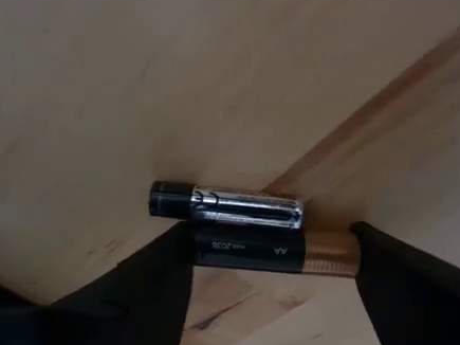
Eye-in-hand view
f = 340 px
Query: If the black-and-copper cylindrical battery at <275, 252> got shoved away from the dark cap at <171, 199>, would it move to the right from the camera's view?
Result: Yes.
Query: If the robot clears objects from left to right in the image, which does it pick first, the dark cap at <171, 199> or the black-and-copper cylindrical battery at <275, 252>?
Result: The dark cap.
